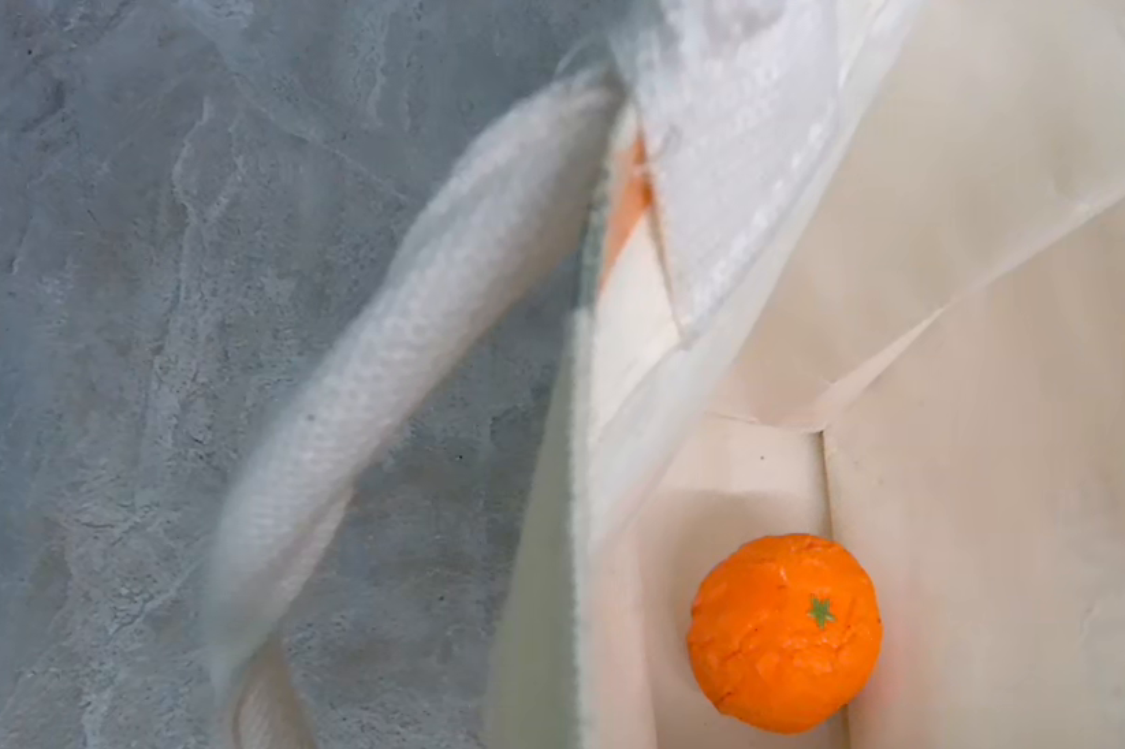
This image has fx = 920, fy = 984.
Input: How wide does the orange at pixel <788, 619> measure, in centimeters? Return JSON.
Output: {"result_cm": 6.9}
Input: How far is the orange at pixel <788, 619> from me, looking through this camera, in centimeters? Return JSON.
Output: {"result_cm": 32.2}
